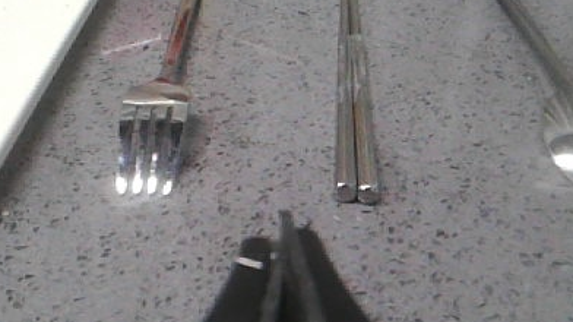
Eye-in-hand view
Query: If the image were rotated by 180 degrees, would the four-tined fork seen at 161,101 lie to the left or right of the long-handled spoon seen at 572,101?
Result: right
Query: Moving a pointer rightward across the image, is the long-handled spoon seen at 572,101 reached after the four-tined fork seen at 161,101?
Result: yes
